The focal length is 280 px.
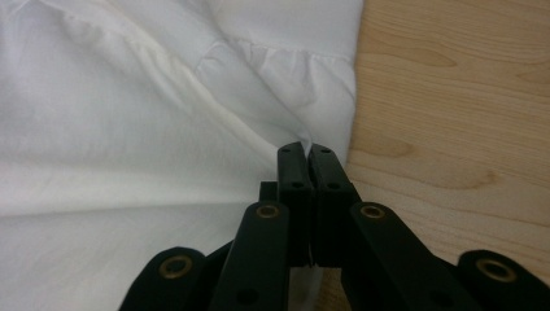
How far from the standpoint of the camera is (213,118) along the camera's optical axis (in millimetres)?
110

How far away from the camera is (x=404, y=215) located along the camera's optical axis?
4.26 inches

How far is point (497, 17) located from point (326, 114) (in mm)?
133

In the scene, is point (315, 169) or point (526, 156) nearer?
point (315, 169)

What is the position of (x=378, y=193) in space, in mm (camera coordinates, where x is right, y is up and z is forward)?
(41, -15, 112)

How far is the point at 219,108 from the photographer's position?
113mm

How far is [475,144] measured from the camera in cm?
12.1

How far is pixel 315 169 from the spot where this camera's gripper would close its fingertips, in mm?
27

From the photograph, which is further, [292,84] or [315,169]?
[292,84]

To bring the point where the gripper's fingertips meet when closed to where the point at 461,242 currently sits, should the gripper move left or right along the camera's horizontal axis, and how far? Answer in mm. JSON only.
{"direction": "right", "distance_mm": 60}

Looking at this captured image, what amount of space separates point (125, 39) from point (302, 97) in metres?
0.100

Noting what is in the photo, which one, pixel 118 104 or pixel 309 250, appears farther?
pixel 118 104

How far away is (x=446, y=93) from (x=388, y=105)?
30 millimetres

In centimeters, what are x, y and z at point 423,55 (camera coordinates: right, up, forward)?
(7.8, 5.2, 14.6)

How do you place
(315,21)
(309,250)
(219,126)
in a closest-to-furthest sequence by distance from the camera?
(309,250)
(219,126)
(315,21)

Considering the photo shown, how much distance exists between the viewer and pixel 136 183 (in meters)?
0.099

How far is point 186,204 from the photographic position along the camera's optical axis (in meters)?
0.096

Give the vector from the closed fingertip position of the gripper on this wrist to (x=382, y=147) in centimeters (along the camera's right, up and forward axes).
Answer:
(3.8, 1.0, 0.9)

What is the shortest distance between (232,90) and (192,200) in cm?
4.7

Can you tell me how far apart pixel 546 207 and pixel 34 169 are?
192 mm

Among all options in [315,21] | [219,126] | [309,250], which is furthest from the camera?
[315,21]

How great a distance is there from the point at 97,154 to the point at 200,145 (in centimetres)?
3.7

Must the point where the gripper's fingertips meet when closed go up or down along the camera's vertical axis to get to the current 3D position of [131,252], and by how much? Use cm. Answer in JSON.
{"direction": "down", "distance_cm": 2.4}

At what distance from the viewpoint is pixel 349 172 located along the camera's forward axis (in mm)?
116

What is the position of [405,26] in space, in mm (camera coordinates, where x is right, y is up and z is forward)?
(73, 72, 156)

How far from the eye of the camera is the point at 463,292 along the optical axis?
48 millimetres

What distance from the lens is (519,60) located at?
0.470 ft
